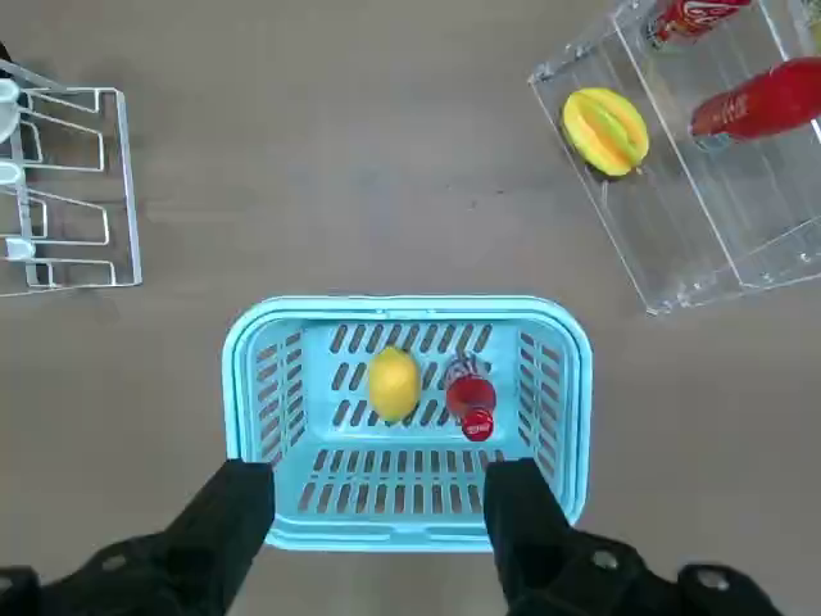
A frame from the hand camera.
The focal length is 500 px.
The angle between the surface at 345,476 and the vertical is 5 degrees.
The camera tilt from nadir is 7 degrees.
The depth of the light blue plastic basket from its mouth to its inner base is 0.180 metres.
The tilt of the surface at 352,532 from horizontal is 65 degrees.
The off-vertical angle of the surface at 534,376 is 6 degrees.
